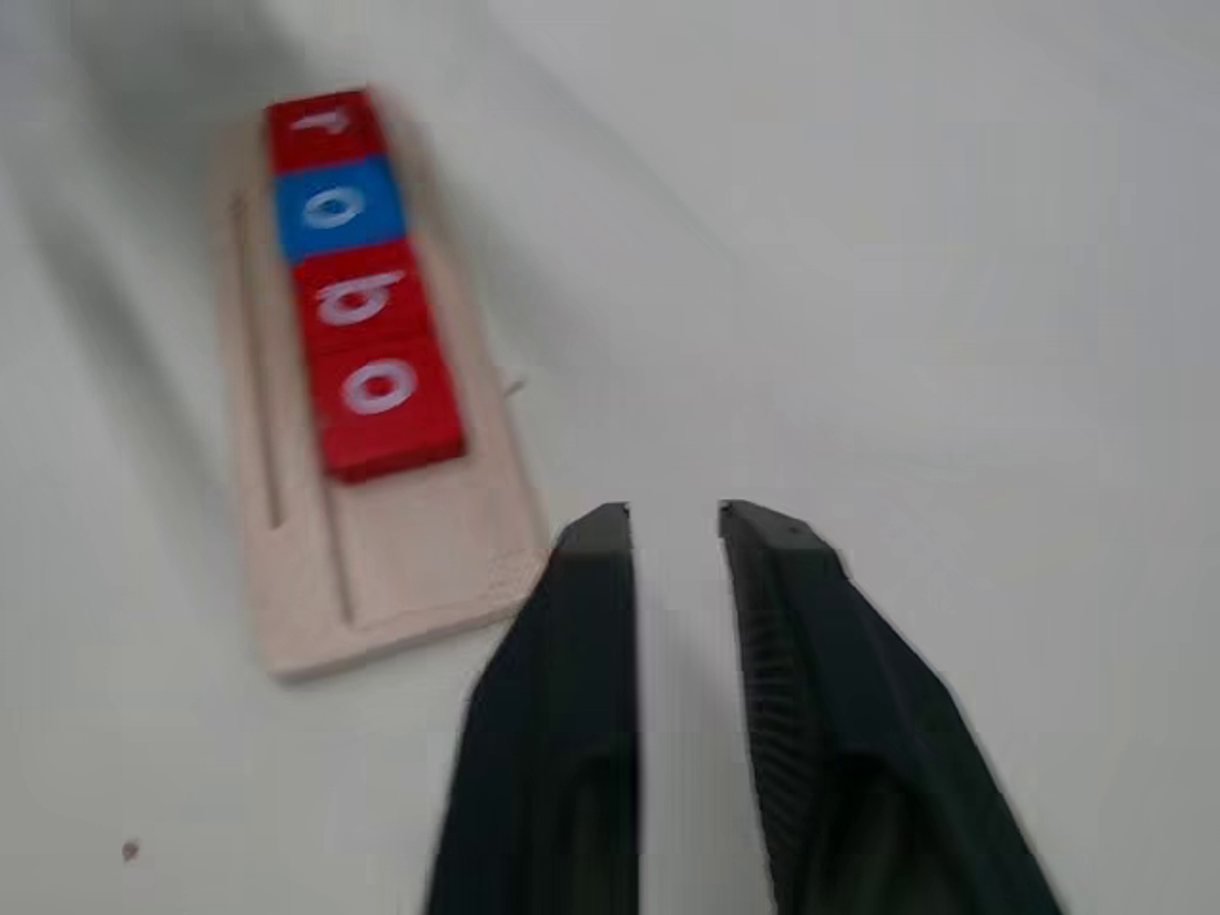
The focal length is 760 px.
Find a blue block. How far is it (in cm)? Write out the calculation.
Position in the image: (336, 208)
Opposite edges: (280, 220), (397, 194)
Size in the image = √((397 − 280)² + (220 − 194)²) = 120 px
Real size ≈ 3.1 cm
Depth = focal length × real size / size in the image = 760 × 3.1 / 120 = 19.6 cm
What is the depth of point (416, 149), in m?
0.22
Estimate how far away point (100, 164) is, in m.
0.22
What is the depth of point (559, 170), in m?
0.22
